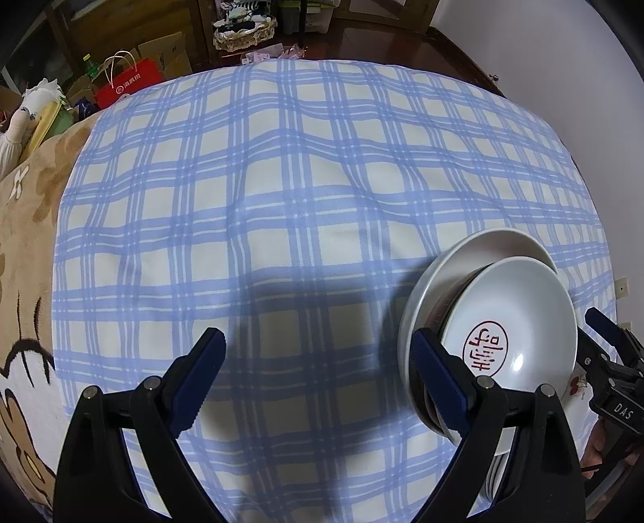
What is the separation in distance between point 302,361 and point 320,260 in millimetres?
69

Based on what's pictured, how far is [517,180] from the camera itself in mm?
214

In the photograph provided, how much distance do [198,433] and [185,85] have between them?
354mm

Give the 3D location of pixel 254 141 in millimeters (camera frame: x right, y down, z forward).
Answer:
(-54, -101, 186)

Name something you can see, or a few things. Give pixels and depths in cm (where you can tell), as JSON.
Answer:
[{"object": "blue checked cloth", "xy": [282, 201], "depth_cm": 17.5}, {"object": "inner white bowl", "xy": [511, 322], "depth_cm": 13.2}, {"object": "red bag", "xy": [129, 81]}, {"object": "larger white bowl", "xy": [451, 266]}, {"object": "tan cartoon blanket", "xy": [24, 250]}]

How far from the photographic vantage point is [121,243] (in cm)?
16.2

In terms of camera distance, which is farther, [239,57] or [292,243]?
[239,57]

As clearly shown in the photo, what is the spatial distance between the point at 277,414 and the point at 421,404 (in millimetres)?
91

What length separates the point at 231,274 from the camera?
0.17m

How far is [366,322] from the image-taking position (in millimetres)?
161

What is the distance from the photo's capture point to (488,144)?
223 millimetres

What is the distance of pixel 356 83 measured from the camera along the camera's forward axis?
22.2cm

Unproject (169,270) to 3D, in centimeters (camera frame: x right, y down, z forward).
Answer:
(-11.4, 0.6, 16.4)

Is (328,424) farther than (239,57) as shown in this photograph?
No

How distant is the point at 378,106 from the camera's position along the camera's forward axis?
216 mm

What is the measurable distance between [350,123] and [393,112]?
0.06 metres

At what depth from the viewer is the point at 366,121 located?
207 millimetres

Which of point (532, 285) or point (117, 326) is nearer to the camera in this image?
point (532, 285)
